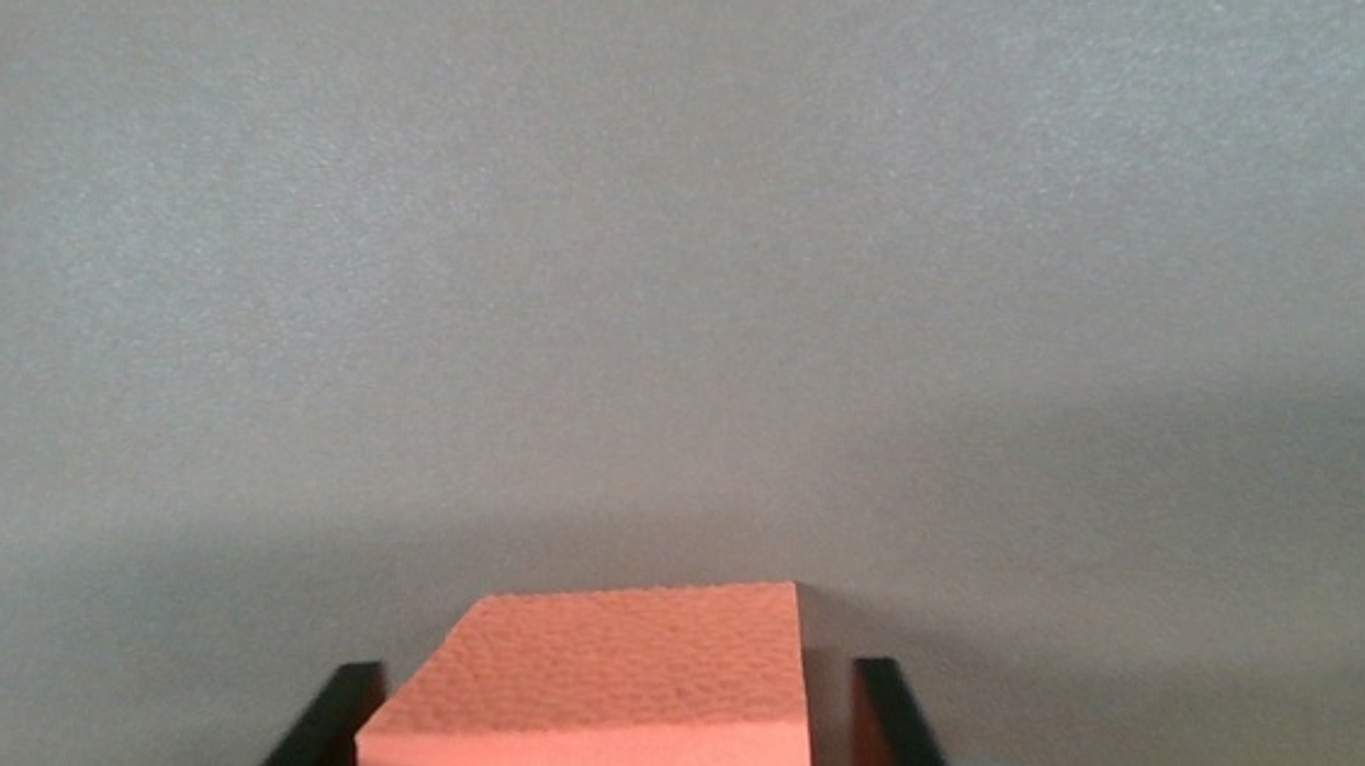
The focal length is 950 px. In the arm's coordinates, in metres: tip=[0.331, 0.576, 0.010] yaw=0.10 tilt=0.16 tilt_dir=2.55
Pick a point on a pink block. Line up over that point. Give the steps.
Pink block: pixel (594, 752)
Where the gripper would land: (622, 684)
Gap right in the picture ≈ 0.005 m (as if seen from straight overhead; perspective puts the point's pixel left of the landing spot)
Gap up in the picture ≈ 0.008 m (as if seen from straight overhead; perspective puts the point's pixel below the landing spot)
Picture right, in the arm's axes = (cos(yaw), sin(yaw)) = (cos(0.10), sin(0.10)) = (0.995, 0.100)
Picture up, in the arm's axes = (-sin(yaw), cos(yaw)) = (-0.100, 0.995)
Move = gap right × picture right + gap up × picture up = 0.005 × (0.995, 0.100) + 0.008 × (-0.100, 0.995) = (0.004, 0.008) m
Target = tip + move = (0.331, 0.576) + (0.004, 0.008) = (0.335, 0.584) m
Distance to move = √(0.004² + 0.008²) = 0.009 m
Lined up to begin with (within 0.02 m)? 0.009 < 0.02, so yes
